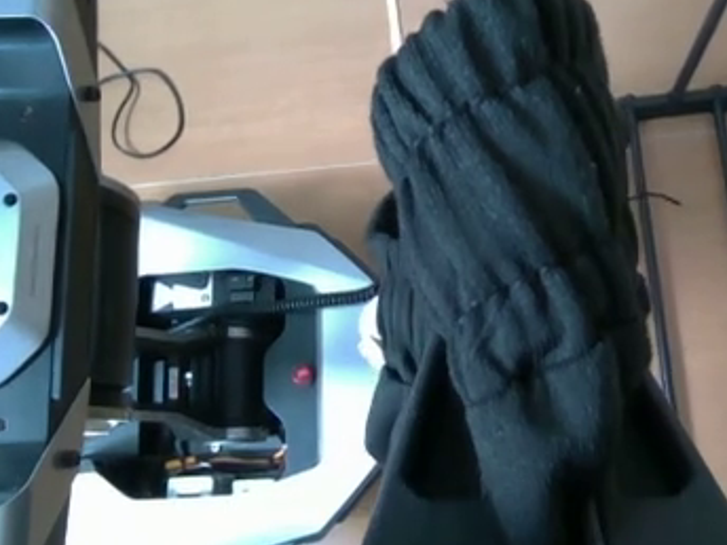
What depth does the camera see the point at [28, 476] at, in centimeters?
Around 39.0 cm.

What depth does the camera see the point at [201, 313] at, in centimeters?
Around 112.4 cm.

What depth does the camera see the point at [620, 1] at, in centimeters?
Around 124.7 cm.

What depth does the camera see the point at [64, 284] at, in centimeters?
Around 42.4 cm.

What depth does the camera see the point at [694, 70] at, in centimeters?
Around 115.7 cm.

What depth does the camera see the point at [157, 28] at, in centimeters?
Around 157.5 cm.

